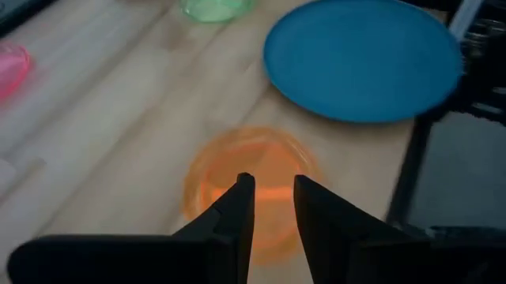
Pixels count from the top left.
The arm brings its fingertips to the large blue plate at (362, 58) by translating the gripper 0.141 metres to the right, 0.047 metres up and 0.286 metres forward.
